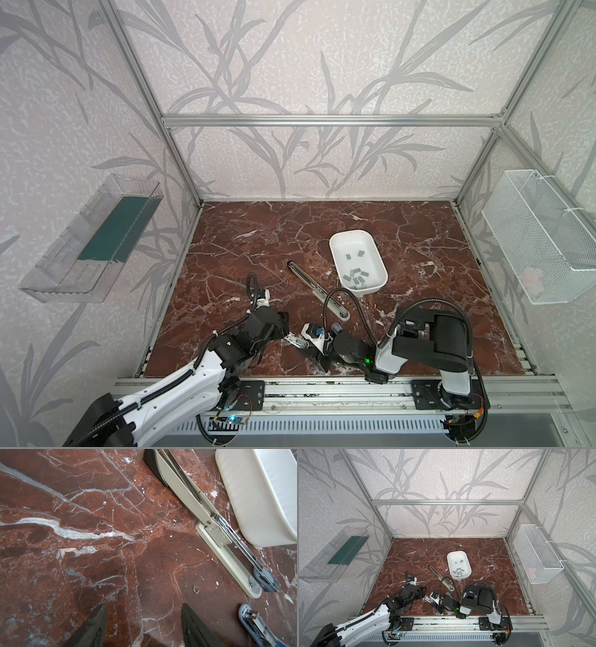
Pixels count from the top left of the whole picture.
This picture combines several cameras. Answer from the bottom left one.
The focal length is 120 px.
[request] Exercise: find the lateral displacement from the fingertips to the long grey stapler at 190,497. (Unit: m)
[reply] Right: 0.07 m.
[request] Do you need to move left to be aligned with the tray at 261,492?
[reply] No.
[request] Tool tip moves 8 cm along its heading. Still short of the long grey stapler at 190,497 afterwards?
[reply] Yes.
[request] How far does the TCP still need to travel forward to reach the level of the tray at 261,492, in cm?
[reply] 14 cm.
